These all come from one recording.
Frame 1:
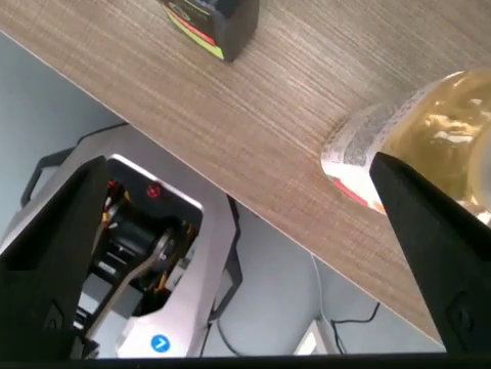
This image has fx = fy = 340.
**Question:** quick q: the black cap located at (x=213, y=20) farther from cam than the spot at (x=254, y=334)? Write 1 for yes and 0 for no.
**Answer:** 0

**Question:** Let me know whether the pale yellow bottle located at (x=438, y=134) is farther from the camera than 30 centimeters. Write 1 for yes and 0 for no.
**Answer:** 0

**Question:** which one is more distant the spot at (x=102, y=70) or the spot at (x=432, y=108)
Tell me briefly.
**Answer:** The spot at (x=102, y=70), by depth.

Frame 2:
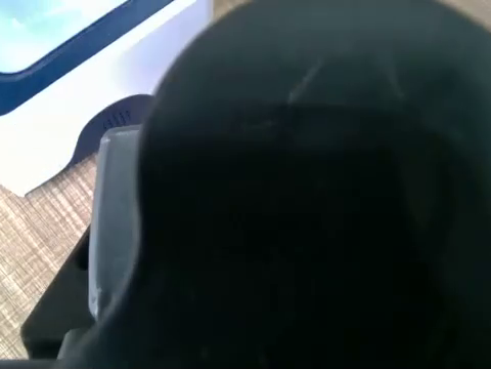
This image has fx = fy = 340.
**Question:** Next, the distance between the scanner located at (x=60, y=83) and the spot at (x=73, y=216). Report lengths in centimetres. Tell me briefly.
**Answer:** About 7.2 centimeters apart.

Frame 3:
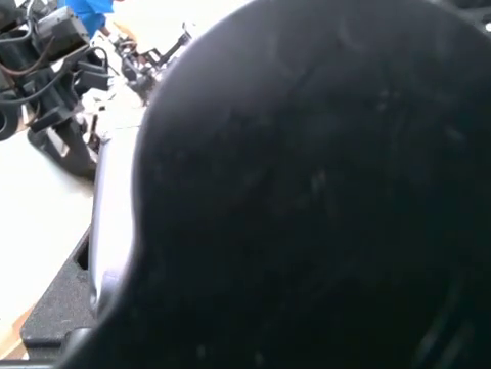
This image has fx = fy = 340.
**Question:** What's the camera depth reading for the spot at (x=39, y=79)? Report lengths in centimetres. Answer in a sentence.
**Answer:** It's roughly 42.6 centimeters from the lens.

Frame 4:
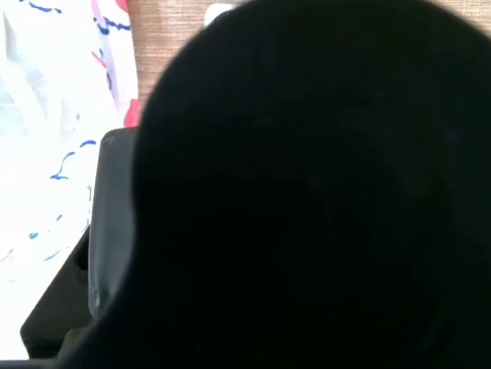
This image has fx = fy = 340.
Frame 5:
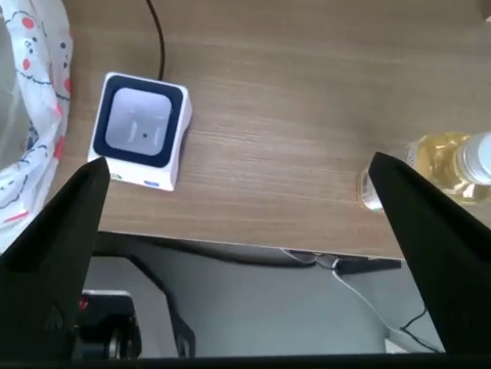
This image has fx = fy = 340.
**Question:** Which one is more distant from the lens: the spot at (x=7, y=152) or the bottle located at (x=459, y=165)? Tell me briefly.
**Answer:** The spot at (x=7, y=152), by depth.

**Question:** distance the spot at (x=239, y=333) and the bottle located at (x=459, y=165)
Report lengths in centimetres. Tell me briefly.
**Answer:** Roughly 94.9 centimeters.

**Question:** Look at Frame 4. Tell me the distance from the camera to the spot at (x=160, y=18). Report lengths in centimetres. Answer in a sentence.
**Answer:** The camera is 22.9 centimeters from the spot at (x=160, y=18).

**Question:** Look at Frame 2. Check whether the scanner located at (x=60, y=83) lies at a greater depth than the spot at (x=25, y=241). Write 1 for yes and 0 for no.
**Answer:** 0

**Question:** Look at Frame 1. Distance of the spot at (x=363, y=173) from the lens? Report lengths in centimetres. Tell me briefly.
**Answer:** Around 17.1 centimeters.

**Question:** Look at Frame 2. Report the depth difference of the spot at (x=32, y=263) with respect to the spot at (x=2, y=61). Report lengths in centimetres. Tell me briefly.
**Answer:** Roughly 3.7 centimeters.

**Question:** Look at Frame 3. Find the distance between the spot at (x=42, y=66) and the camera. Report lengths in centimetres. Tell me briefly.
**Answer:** Somewhere near 42.2 centimeters.

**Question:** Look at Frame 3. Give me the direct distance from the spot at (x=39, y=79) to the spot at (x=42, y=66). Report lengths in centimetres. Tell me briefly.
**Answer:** Best guess: 1.9 centimeters.

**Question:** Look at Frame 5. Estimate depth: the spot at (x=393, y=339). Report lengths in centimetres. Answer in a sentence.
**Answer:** I'd estimate 114.5 centimeters.

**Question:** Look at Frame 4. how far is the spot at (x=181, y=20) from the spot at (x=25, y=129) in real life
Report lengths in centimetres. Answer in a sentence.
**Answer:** It comes to 15.7 centimeters.

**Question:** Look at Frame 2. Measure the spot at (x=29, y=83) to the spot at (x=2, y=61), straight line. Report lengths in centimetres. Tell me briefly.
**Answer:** Approximately 1.4 centimeters.

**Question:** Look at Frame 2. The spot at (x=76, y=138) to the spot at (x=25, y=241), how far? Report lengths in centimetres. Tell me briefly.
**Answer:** Around 6.2 centimeters, point to point.

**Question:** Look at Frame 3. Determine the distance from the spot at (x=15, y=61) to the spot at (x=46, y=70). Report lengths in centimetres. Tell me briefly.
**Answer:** Straight line: 3.7 centimeters.

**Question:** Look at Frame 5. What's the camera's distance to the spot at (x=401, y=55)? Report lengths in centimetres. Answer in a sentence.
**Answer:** Its depth is about 48.9 centimeters.

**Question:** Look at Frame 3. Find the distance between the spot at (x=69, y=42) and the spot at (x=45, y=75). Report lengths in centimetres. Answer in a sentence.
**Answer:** They're about 5.6 centimeters apart.

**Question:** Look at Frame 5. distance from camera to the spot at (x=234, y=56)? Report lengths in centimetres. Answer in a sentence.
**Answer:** The camera is 45.4 centimeters from the spot at (x=234, y=56).

